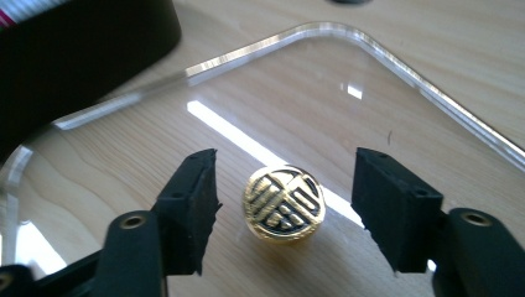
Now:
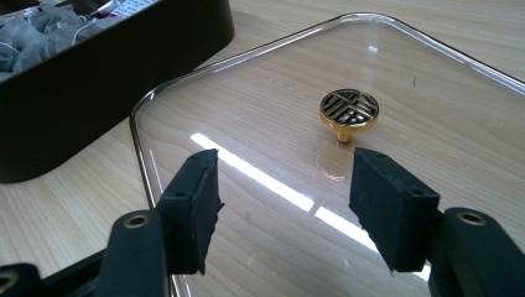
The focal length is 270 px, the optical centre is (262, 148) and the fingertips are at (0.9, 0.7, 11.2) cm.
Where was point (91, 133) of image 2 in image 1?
out of view
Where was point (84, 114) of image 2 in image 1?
out of view
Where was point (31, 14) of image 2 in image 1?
out of view
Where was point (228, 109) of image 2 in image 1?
[146, 158]
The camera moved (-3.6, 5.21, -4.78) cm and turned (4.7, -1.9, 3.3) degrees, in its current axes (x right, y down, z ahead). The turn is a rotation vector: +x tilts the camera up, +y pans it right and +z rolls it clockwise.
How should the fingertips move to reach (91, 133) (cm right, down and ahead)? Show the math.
Same point in image 1: out of view, so can't triangulate
Estimated depth ≈ 19.7 cm
Right of the camera = (x − centre x) × depth ÷ focal length = (91 − 262) × 19.7 ÷ 270 = -12.5 cm
Down from the camera = (y − centre y) × depth ÷ focal length = (133 − 148) × 19.7 ÷ 270 = -1.1 cm
Offset = (right, down, depth) − fingertips = (-12.5, -1.1, 19.7) − (0.9, 0.7, 11.2) = (-13.4, -1.8, 8.5) cm
If I closed now, would that point be between the fingertips? no
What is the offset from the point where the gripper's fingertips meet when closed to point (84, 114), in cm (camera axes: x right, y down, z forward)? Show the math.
Same point in image 1: out of view, so can't triangulate
Estimated depth ≈ 18.7 cm
Right of the camera = (x − centre x) × depth ÷ focal length = (84 − 262) × 18.7 ÷ 270 = -12.3 cm
Down from the camera = (y − centre y) × depth ÷ focal length = (114 − 148) × 18.7 ÷ 270 = -2.4 cm
Offset = (right, down, depth) − fingertips = (-12.3, -2.4, 18.7) − (0.9, 0.7, 11.2) = (-13.2, -3.1, 7.5) cm
If I closed now, would that point be between the fingertips? no
